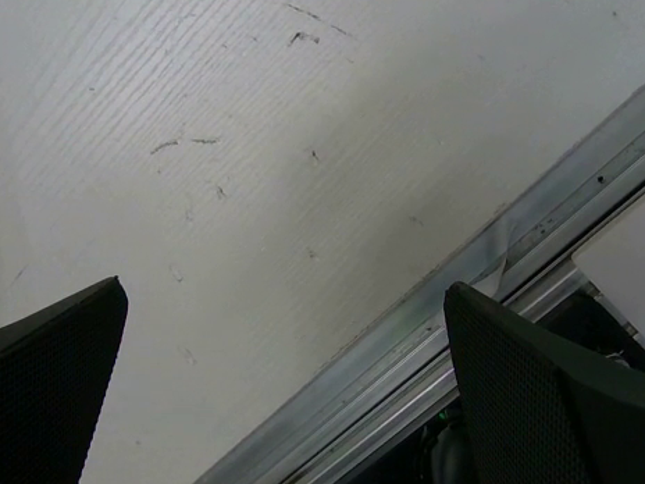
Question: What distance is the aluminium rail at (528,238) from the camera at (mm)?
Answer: Approx. 281 millimeters.

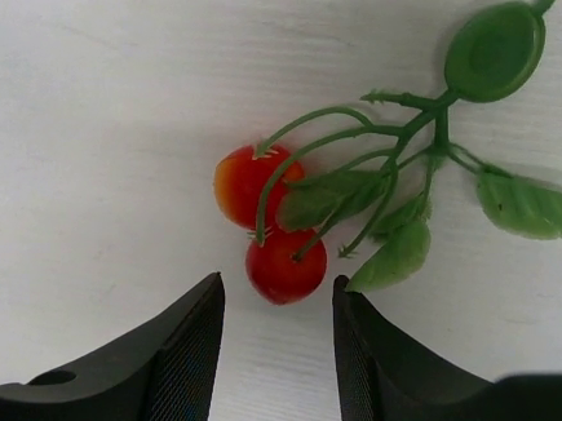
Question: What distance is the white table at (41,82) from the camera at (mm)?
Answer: Approx. 147 millimeters.

